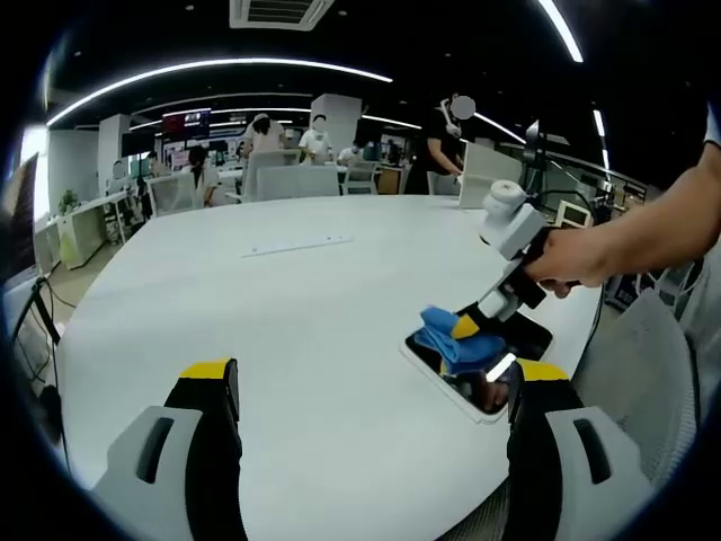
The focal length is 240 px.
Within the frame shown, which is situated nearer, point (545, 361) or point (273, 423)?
point (273, 423)

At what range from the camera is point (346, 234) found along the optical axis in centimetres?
70.7

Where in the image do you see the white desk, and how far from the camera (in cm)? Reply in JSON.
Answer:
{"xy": [282, 338], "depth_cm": 30.6}

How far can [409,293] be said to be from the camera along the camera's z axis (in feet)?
1.427

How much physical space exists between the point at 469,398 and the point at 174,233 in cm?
103.1

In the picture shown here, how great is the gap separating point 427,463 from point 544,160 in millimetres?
2160

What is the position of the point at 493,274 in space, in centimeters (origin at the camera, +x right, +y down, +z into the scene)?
(30.4, 1.4, 52.8)

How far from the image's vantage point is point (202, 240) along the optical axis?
24.63 inches

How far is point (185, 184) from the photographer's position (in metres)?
1.369

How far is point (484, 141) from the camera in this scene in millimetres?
4524

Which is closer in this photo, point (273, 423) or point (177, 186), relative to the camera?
point (273, 423)

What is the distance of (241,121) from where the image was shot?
12.859 ft

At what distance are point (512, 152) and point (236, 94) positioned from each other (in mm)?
6136

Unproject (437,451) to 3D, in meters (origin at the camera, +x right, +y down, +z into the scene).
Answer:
(0.066, 0.175, 0.173)

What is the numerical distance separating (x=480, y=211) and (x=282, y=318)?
1.238m

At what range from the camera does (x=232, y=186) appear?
2.145 metres

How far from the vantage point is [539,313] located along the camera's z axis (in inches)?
15.02

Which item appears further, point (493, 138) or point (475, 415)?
point (493, 138)
